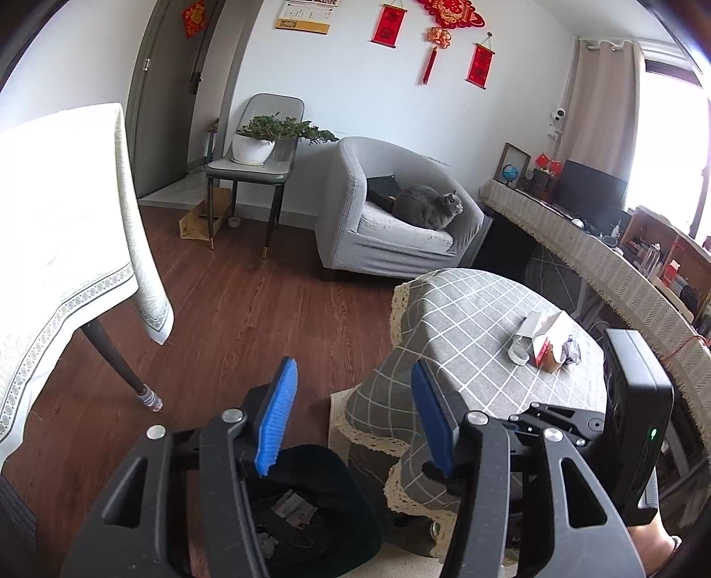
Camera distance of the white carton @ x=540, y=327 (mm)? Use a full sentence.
In camera coordinates, the white carton @ x=540, y=327 has a depth of 310 mm.

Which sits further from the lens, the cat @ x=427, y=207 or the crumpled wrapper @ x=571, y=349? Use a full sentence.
Of the crumpled wrapper @ x=571, y=349 and the cat @ x=427, y=207, the camera is farther from the cat.

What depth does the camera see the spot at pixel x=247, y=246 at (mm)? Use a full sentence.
Along the camera's viewing axis, the spot at pixel x=247, y=246 is 1364 mm out.

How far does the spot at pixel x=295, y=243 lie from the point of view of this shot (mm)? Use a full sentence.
The estimated depth of the spot at pixel x=295, y=243 from the camera is 1519 mm.

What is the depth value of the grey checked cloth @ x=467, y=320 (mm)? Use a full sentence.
The distance between the camera and the grey checked cloth @ x=467, y=320 comes out to 346 mm.

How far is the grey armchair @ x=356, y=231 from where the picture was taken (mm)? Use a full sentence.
In this image, the depth of the grey armchair @ x=356, y=231 is roughly 1082 mm.

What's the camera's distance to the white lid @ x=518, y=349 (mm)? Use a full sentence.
The white lid @ x=518, y=349 is at a depth of 311 mm.

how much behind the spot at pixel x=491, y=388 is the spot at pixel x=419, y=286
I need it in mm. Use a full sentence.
Subtracting the depth of the spot at pixel x=491, y=388 from that of the spot at pixel x=419, y=286 gives 158 mm.

